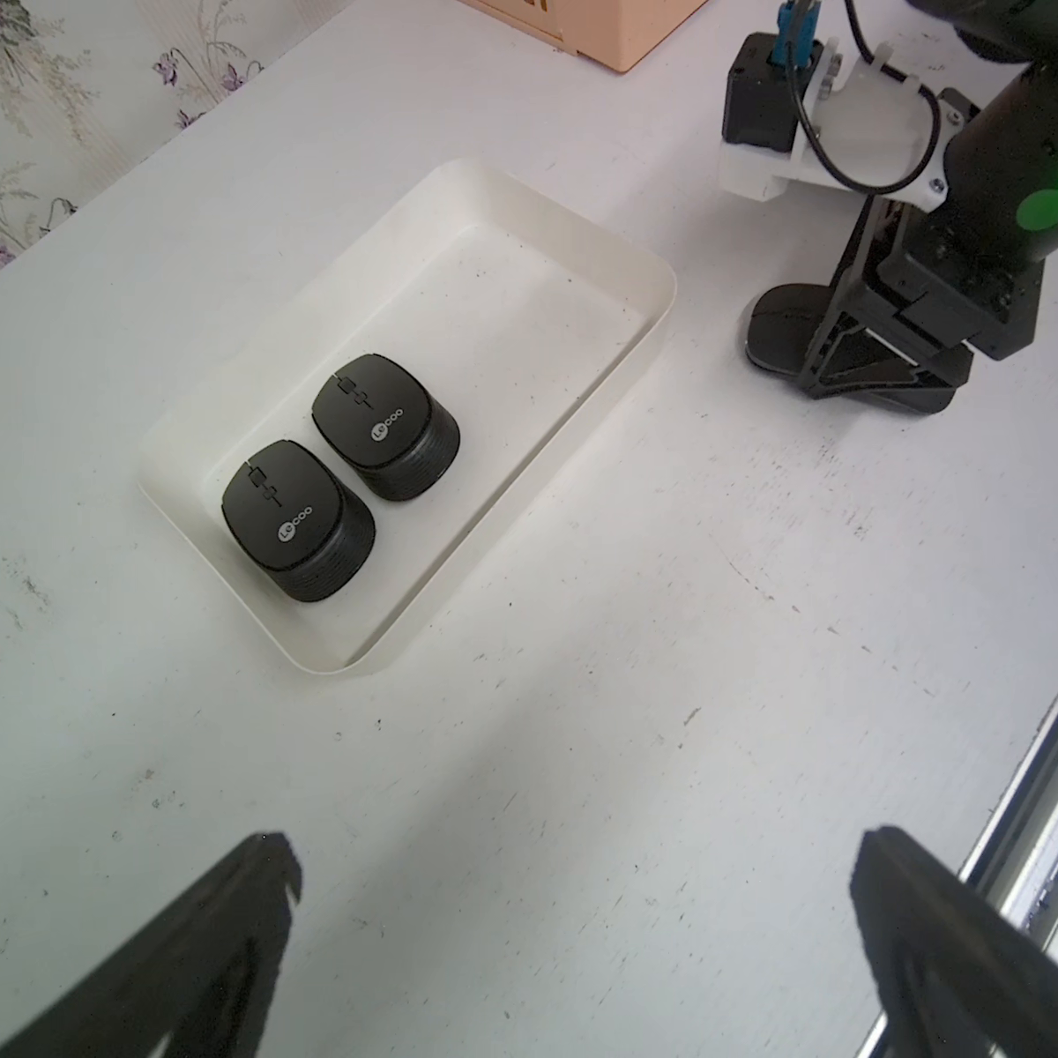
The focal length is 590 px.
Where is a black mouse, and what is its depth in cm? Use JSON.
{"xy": [383, 420], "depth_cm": 32.0}
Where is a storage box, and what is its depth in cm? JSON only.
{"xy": [613, 38], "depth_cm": 42.9}
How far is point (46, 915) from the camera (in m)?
0.28
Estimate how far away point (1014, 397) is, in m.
0.32
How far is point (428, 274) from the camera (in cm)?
39.3
